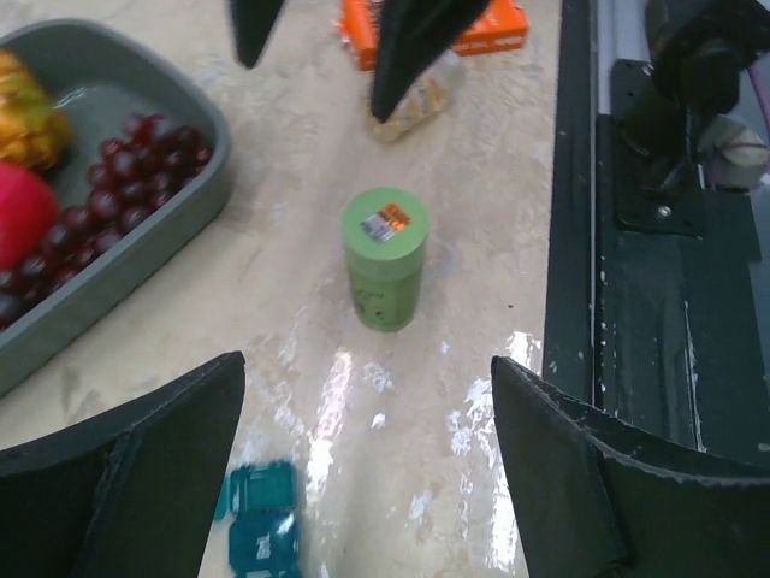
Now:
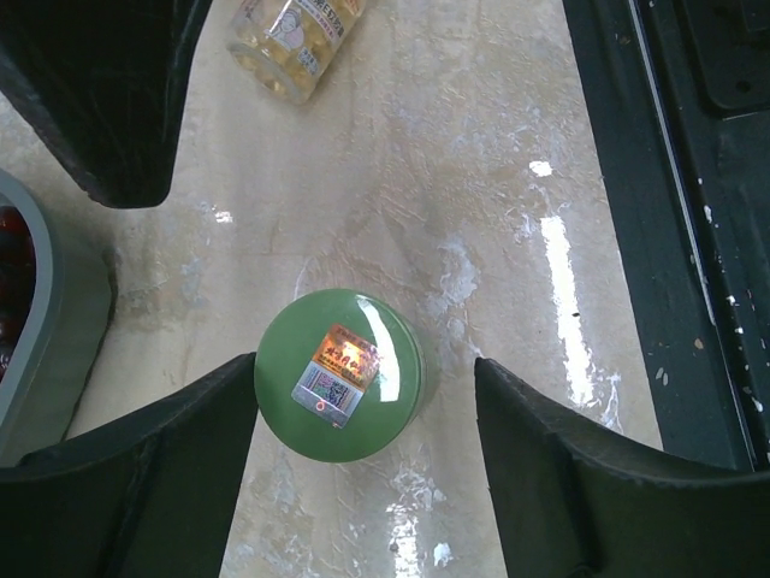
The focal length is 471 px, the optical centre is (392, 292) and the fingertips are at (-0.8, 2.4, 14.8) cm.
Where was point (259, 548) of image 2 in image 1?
[256, 382]
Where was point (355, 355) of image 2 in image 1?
[397, 217]
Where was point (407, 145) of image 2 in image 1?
[440, 185]
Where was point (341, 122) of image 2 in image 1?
[405, 161]
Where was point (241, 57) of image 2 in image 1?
[363, 104]
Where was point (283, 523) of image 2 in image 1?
[279, 371]
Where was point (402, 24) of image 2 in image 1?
[459, 125]
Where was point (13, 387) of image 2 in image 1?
[164, 214]
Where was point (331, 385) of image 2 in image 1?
[381, 226]
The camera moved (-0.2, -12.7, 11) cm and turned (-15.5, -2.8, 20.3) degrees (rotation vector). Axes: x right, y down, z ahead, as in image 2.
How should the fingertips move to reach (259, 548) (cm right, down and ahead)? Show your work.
Same point in image 1: (256, 382)
Lens distortion: small
Corrected for the turn = (256, 382) rotated by (15.5, 2.8, -20.3) degrees = (300, 292)
Shift in y = 292 - 548 = -256 px
Pixels from centre = 292 - 292 = 0 px
Depth = (focal length * move down - pixels from centre * move ahead) / shift = (471 * (-12.7) - 0 * 11) / (-256) = (-5981.7 - 0) / (-256) = -5981.7 / (-256) = 23.4 cm
Right of the camera ~ -6.7 cm
Down from the camera ~ 12.9 cm
Offset = (right, down, depth) - fingertips = (-6.7, 12.9, 23.4) - (-0.8, 2.4, 14.8) = (-5.9, 10.5, 8.6) cm
Between the fingers? no
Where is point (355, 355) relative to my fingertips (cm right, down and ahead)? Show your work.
Same point in image 1: (397, 217)
Lens distortion: small
Corrected for the turn = (397, 217) rotated by (15.5, 2.8, -20.3) degrees = (369, 79)
Shift in y = 79 - 355 = -276 px
Pixels from centre = 79 - 292 = -213 px
Depth = (focal length * move down - pixels from centre * move ahead) / shift = (471 * (-12.7) - (-213) * 11) / (-276) = (-5981.7 - (-2343)) / (-276) = -3638.7 / (-276) = 13.2 cm
Right of the camera = (x - centre x) * depth / focal length = (355 - 392) * 13.2 / 471 = -1.0 cm
Down from the camera = (y - centre y) * depth / focal length = (355 - 292) * 13.2 / 471 = 1.8 cm
Offset = (right, down, depth) - fingertips = (-1.0, 1.8, 13.2) - (-0.8, 2.4, 14.8) = (-0.2, -0.6, -1.6) cm
Between the fingers? maybe
